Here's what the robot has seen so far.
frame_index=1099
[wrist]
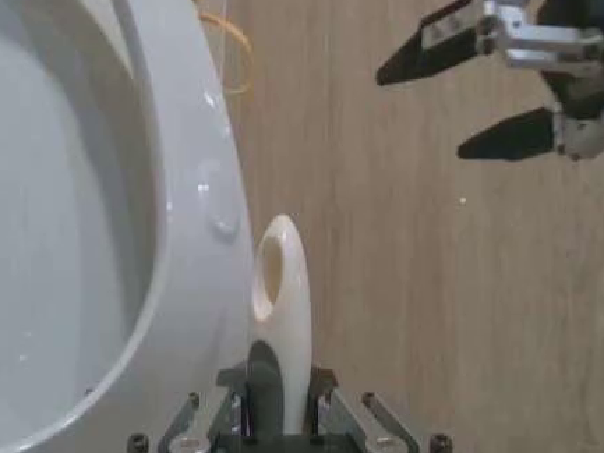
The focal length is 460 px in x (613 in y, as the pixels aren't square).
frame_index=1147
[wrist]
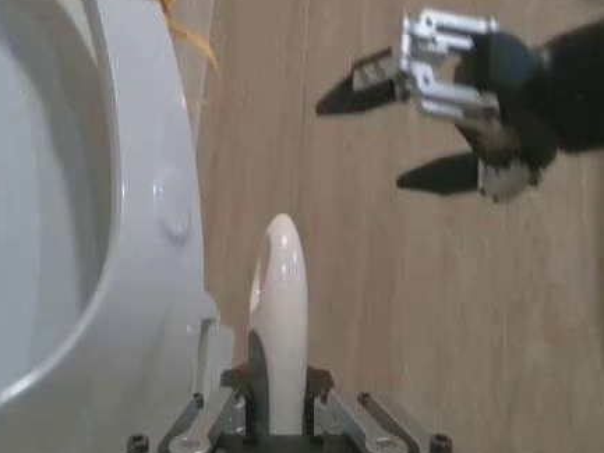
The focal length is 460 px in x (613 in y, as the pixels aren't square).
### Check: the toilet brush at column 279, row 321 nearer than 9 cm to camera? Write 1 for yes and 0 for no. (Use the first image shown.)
0

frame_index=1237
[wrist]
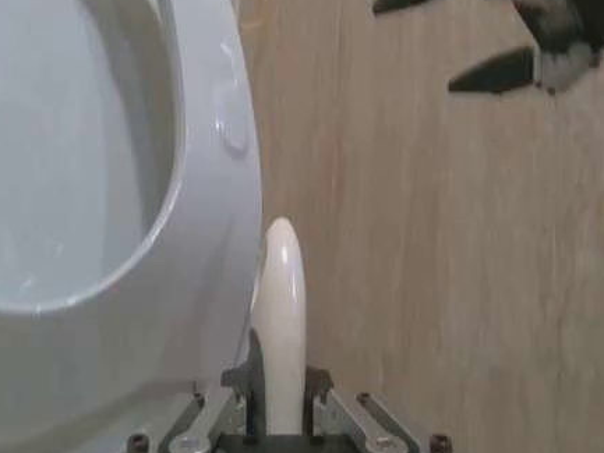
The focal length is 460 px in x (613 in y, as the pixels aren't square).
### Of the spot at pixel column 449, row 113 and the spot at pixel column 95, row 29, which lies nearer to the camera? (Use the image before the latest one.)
The spot at pixel column 449, row 113

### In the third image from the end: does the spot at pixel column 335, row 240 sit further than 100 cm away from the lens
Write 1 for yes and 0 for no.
0

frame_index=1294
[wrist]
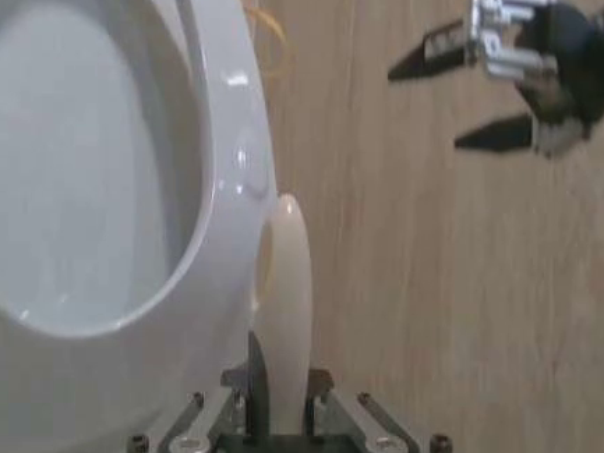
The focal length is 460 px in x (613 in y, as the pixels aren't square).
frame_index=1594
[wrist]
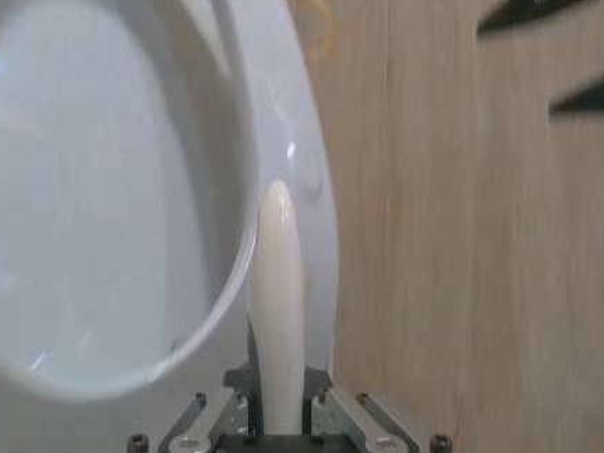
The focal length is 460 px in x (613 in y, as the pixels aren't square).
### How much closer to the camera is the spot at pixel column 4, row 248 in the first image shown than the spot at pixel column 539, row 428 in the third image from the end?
21.8 cm

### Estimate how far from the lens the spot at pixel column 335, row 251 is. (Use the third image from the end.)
70.6 cm

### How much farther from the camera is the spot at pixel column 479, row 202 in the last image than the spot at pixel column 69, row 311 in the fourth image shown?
25.4 cm

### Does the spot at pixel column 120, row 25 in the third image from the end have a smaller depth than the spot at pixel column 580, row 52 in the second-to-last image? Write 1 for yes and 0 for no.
0

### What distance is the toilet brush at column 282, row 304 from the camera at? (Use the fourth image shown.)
16.3 cm

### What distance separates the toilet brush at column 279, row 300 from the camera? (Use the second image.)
16.6 cm

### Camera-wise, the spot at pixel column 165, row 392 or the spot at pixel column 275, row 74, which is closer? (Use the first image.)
The spot at pixel column 165, row 392

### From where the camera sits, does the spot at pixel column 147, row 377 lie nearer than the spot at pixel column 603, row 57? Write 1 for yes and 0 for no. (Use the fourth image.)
0

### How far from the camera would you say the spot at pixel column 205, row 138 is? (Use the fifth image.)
39.3 cm

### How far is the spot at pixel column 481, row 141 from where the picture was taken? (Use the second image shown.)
28.5 cm

